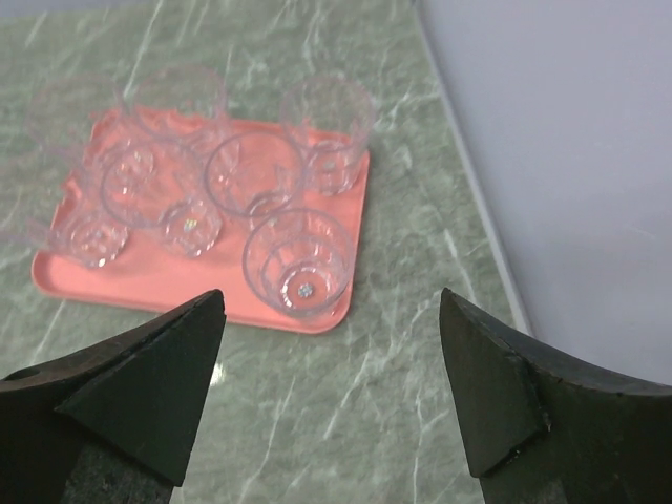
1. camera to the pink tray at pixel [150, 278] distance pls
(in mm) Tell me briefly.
The depth is 398 millimetres.
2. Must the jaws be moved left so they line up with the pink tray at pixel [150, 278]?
Yes
